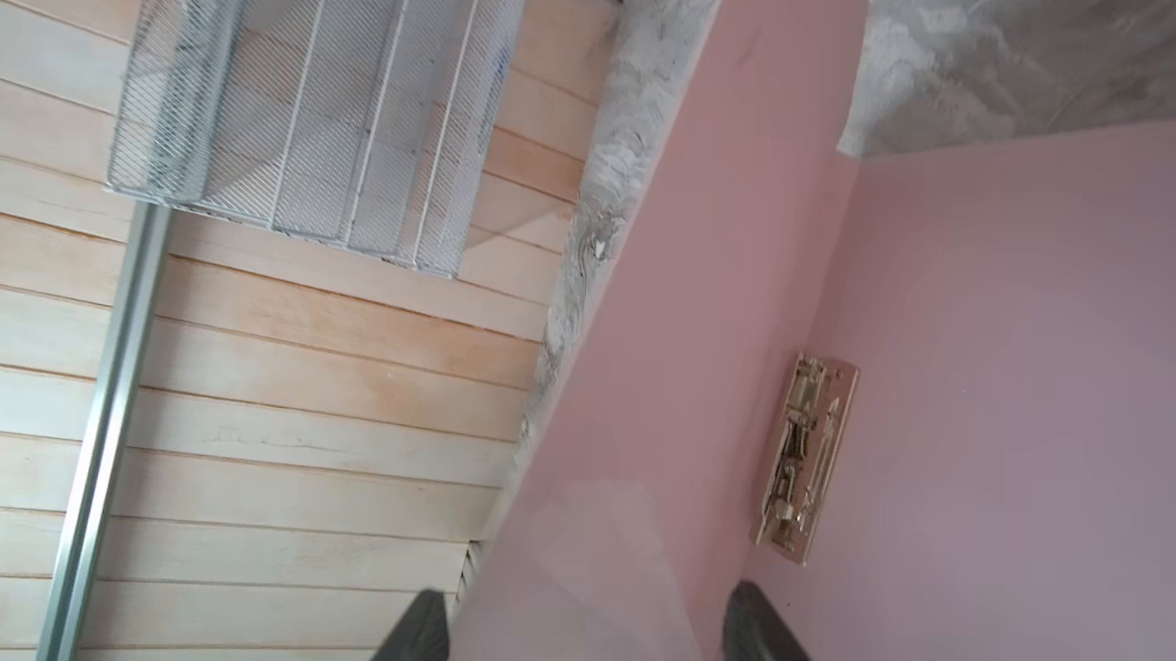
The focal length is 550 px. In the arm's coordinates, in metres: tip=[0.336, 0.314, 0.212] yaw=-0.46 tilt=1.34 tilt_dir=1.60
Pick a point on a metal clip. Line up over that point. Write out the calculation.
Metal clip: pixel (808, 459)
Going straight down, the gripper lands at: (1125, 639)
Error right in the picture ≈ -0.101 m
Error up in the picture ≈ 0.082 m
Picture right, in the arm's axes = (cos(yaw), sin(yaw)) = (cos(-0.46), sin(-0.46)) = (0.896, -0.444)
Picture up, in the arm's axes = (-sin(yaw), cos(yaw)) = (0.444, 0.896)
Move = error right × picture right + error up × picture up = -0.101 × (0.896, -0.444) + 0.082 × (0.444, 0.896) = (-0.054, 0.118) m
Goal = tip + move = (0.336, 0.314) + (-0.054, 0.118) = (0.282, 0.432) m
Length of the move = √((-0.054)² + 0.118²) = 0.130 m
Lined up already (within 0.02 m)? 0.130 ≥ 0.02, so no
